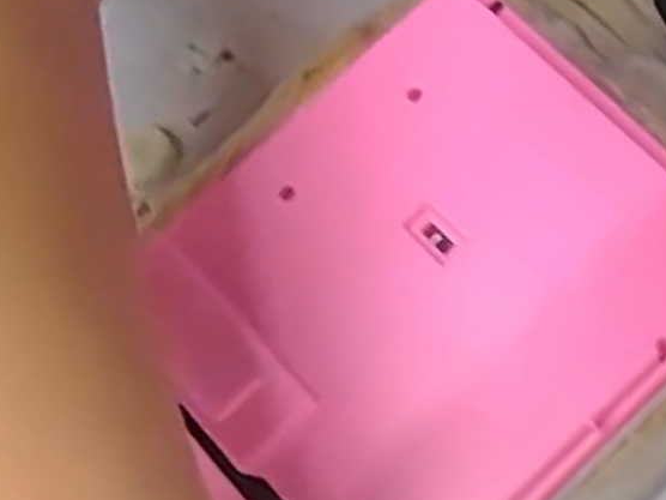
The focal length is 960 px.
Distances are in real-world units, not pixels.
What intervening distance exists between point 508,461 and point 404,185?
8.0 centimetres

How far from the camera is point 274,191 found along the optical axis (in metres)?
0.273

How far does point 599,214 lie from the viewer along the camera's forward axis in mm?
250

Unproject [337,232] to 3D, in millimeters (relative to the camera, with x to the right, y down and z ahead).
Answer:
(2, -4, 263)

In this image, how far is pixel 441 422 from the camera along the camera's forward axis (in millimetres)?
239

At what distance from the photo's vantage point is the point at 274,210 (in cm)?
27.1

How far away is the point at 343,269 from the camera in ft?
0.845

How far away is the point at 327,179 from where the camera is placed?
271 millimetres

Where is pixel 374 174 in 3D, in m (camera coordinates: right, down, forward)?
(0.012, -0.020, 0.267)

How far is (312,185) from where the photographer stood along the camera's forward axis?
272 millimetres

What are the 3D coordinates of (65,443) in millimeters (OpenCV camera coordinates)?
(-43, 32, 169)

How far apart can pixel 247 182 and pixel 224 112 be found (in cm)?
8.2

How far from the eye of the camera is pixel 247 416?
238mm

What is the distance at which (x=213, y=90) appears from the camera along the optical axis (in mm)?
359
